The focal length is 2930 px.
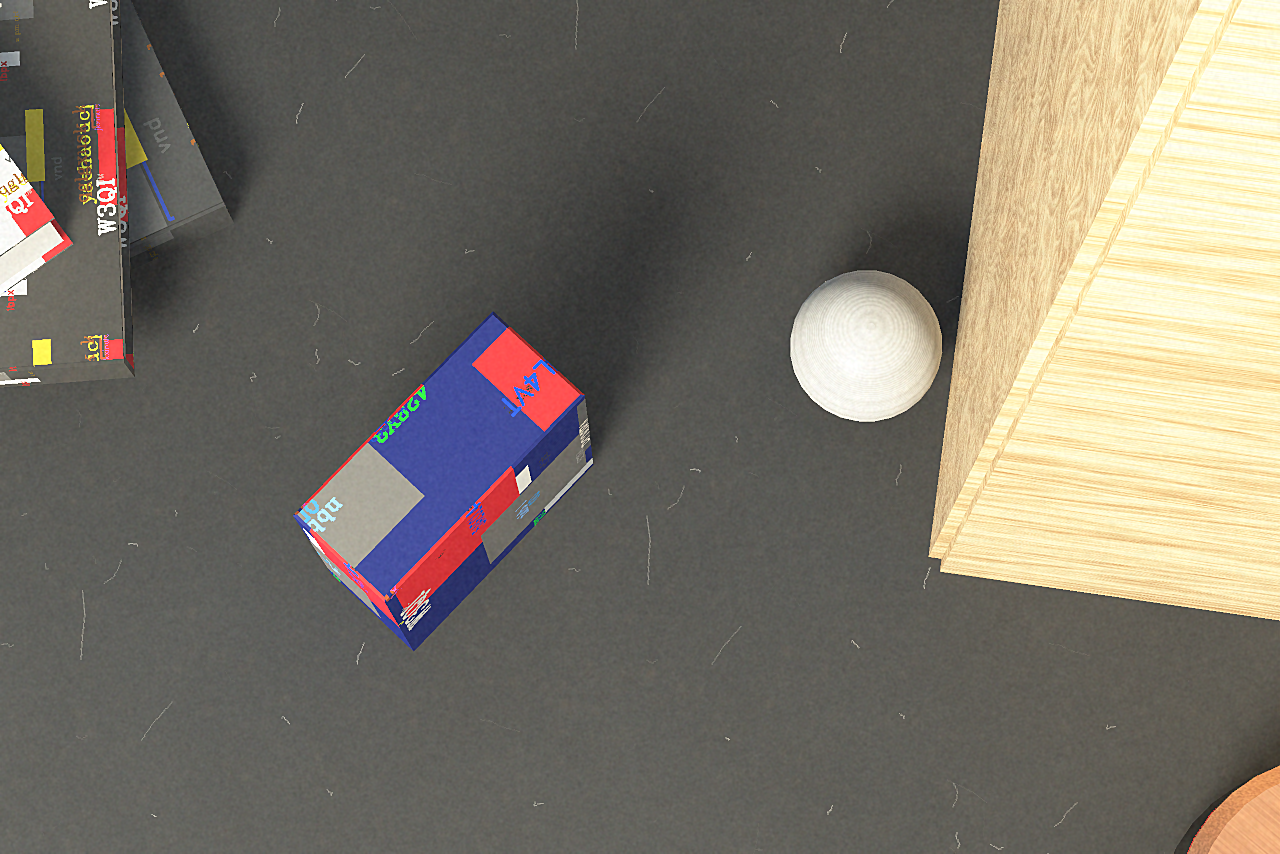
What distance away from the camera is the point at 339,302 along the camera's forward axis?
2.608 feet

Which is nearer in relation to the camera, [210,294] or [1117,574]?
[1117,574]

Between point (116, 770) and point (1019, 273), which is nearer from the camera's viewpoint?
point (1019, 273)

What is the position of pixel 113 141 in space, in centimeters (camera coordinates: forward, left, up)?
(76.9, 13.8, 7.5)

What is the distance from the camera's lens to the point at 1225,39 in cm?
38.1

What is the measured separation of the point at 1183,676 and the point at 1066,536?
0.08 m

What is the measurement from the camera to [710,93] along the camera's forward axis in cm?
80.7

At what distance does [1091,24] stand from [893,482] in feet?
0.88

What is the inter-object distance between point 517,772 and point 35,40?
9.10 inches

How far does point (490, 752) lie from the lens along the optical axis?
768 mm

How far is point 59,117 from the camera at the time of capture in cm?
77.1

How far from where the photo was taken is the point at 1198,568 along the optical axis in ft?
2.37

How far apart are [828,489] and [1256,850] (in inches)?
5.76

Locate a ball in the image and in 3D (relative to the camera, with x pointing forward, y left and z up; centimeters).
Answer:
(866,345), at (75.0, -5.8, 2.1)

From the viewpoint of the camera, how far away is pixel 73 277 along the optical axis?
761 mm

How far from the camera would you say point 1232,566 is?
71.3 centimetres

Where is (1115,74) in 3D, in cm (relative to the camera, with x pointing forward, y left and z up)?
(47.4, -7.7, 5.7)

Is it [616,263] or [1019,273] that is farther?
[616,263]
